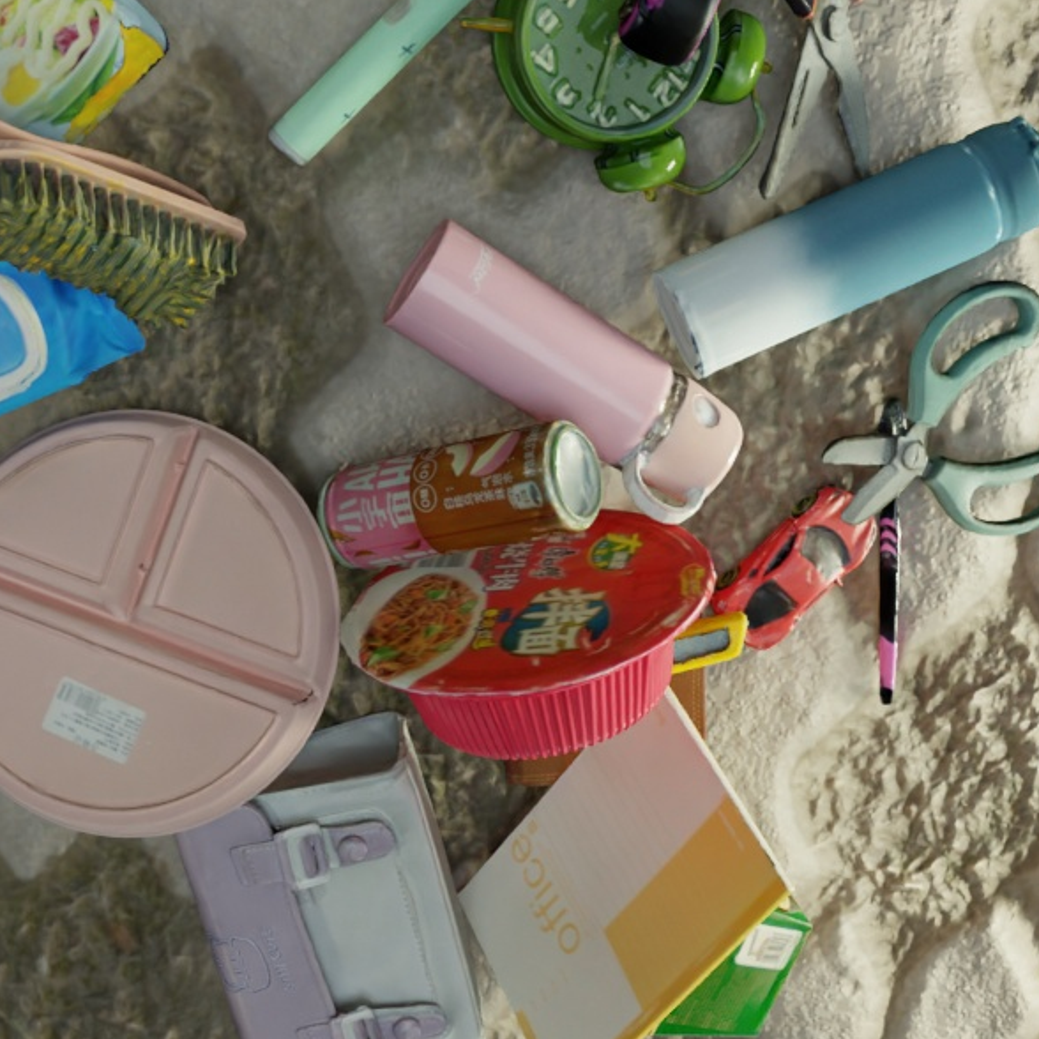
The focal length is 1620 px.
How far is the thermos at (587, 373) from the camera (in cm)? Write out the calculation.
Opposite edges: (415, 260), (718, 484)
Physical size across the line of sight ≈ 20.1 cm
Apparent size = √((718 − 415)² + (484 − 260)²) = 377 px
Depth = focal length × physical size / apparent size = 1620 × 20.1 / 377 = 86.4 cm
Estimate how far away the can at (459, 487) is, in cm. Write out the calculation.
Opposite edges: (319, 521), (603, 469)
Physical size across the line of sight ≈ 15.1 cm
Apparent size = √((603 − 319)² + (521 − 469)²) = 289 px
Depth = focal length × physical size / apparent size = 1620 × 15.1 / 289 = 84.6 cm
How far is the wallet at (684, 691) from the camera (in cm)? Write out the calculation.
Opposite edges: (504, 768), (705, 697)
Physical size across the line of sight ≈ 12.3 cm
Apparent size = √((705 − 504)² + (768 − 697)²) = 213 px
Depth = focal length × physical size / apparent size = 1620 × 12.3 / 213 = 93.5 cm
